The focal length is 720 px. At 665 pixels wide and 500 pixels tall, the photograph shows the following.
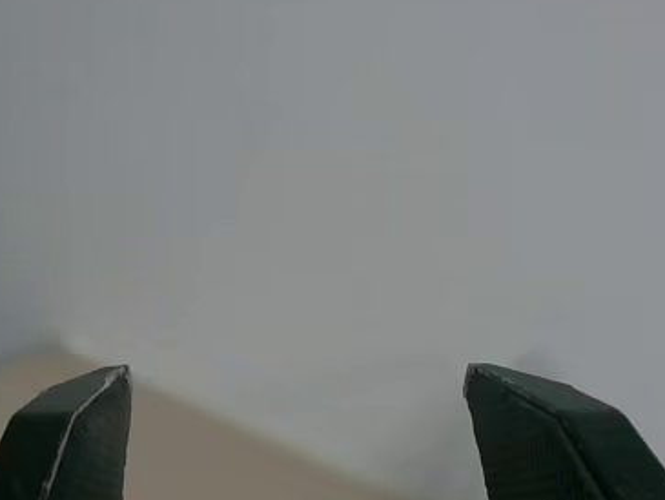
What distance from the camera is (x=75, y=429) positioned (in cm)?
7.1

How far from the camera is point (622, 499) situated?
67 mm

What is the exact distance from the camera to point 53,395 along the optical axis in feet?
0.267

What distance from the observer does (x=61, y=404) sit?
7.6cm

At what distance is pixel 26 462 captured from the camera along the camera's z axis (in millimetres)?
65
